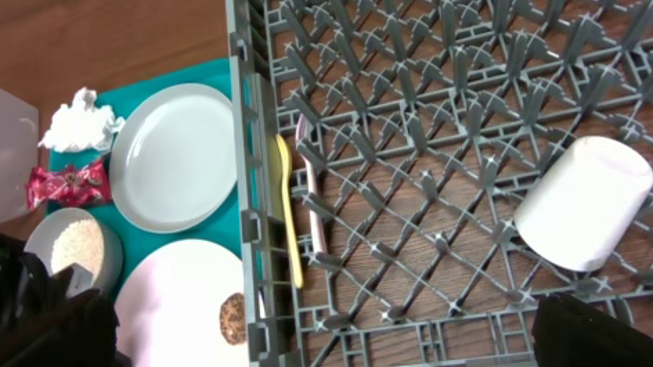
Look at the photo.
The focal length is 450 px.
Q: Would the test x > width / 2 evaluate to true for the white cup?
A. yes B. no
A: A
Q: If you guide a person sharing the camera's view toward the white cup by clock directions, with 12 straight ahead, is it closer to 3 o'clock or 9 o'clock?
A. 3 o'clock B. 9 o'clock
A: A
